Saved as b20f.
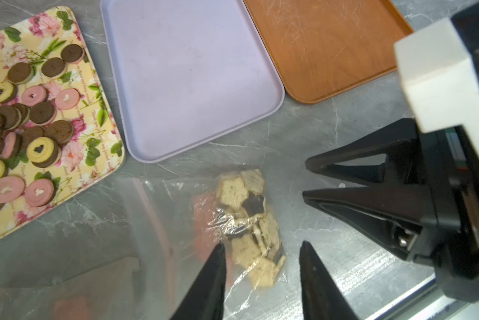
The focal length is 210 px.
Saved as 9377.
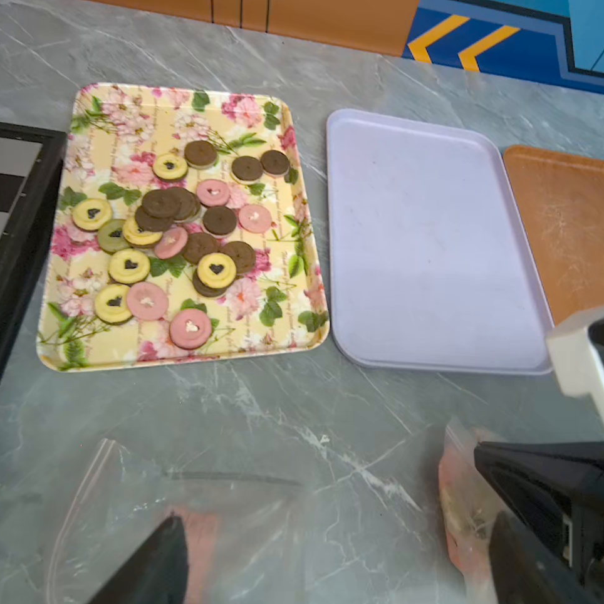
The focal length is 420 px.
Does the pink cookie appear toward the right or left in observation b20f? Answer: left
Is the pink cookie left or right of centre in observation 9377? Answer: left
